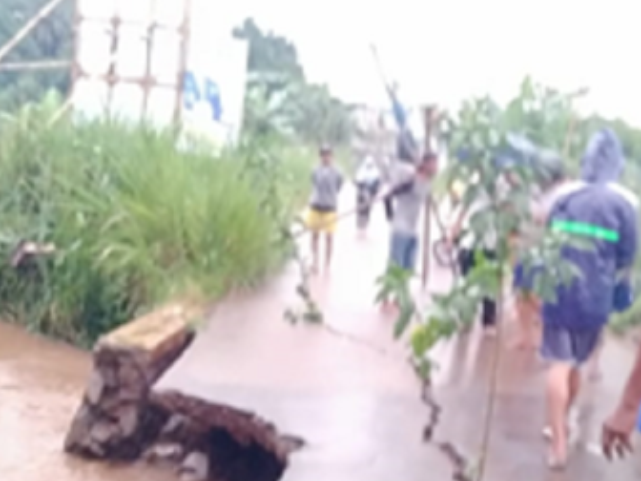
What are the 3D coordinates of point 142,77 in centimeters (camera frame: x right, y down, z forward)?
(-237, -218, 1519)

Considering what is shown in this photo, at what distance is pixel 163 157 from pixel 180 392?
166 inches

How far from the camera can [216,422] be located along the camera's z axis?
6.02 meters

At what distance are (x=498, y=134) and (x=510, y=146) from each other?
0.25 ft

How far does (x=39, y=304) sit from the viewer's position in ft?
32.7

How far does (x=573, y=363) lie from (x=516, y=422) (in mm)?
817

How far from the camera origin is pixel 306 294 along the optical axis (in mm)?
8065

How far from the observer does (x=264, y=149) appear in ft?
37.5

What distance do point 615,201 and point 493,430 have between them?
4.69 feet

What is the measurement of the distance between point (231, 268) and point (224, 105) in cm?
789

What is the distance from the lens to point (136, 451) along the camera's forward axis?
6.98m

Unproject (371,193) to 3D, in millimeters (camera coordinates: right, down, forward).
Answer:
(810, -741, 17510)

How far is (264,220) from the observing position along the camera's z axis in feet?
31.7

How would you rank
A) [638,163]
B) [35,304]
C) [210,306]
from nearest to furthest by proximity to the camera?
[210,306] < [35,304] < [638,163]

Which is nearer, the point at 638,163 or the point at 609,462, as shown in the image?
the point at 609,462

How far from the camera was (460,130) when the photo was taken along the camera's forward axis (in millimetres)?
4859

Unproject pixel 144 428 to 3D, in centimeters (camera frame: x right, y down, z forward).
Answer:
(-110, 118, 694)

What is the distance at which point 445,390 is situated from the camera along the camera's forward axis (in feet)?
21.9

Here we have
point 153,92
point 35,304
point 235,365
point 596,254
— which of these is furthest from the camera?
point 153,92

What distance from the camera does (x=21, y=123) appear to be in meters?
11.2

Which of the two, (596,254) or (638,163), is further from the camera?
(638,163)

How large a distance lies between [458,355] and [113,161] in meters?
4.14

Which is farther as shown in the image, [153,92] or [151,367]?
[153,92]
